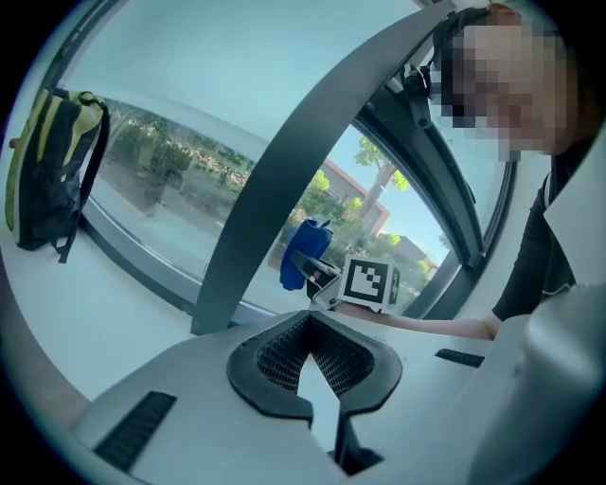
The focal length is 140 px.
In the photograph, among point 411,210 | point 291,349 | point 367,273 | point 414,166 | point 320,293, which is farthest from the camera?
point 411,210

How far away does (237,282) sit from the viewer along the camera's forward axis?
0.227 m

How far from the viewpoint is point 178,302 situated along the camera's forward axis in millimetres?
274

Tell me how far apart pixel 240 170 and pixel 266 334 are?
329mm

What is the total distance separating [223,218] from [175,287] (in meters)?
0.221

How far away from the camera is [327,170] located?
1.072ft

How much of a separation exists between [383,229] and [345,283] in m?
0.319

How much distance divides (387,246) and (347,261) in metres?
0.340

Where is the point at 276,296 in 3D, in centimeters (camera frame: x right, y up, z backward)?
(-8.7, -16.4, -42.0)

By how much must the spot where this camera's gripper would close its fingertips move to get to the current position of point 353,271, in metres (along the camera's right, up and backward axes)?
(0.057, 0.014, -0.076)

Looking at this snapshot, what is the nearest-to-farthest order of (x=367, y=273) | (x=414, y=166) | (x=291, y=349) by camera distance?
(x=291, y=349)
(x=367, y=273)
(x=414, y=166)

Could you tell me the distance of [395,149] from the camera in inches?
11.56

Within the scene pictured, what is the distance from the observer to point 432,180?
0.306 m

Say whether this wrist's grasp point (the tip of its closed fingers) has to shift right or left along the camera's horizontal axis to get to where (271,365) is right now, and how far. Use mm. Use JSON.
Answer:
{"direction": "left", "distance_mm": 26}

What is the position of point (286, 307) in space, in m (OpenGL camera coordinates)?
(-0.061, -0.210, -0.437)

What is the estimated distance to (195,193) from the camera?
0.291 metres

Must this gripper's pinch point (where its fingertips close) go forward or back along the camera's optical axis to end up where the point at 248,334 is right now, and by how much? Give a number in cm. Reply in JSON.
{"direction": "back", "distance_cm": 4.1}

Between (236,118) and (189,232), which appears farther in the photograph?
(189,232)

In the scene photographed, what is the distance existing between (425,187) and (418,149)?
13.1 centimetres

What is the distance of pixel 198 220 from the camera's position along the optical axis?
0.314m

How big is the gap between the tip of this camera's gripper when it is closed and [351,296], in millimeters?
90

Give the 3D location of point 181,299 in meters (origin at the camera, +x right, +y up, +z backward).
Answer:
(-0.305, -0.141, -0.274)

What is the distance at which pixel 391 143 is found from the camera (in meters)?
0.286

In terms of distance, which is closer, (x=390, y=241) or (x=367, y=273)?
(x=367, y=273)

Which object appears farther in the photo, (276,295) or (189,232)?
(276,295)

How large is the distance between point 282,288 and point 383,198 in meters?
0.401

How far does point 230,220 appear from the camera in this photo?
19.2 cm
